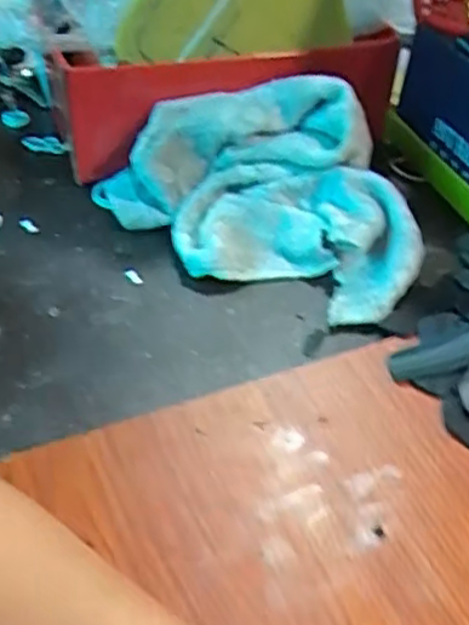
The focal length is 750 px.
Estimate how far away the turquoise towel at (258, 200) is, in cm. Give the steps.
Edges: (93, 200), (406, 200)
Actual size ≈ 21.7 cm
Size in the image = 406 - 93 = 313 px
Distance from the camera = focal length × actual size / size in the image = 750 × 21.7 / 313 = 52.0 cm
